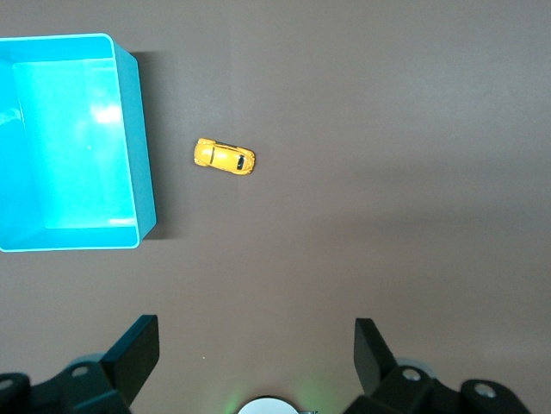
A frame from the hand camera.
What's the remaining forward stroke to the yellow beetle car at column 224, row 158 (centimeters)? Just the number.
41.6
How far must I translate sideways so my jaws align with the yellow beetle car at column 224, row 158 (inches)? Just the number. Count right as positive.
-3.2
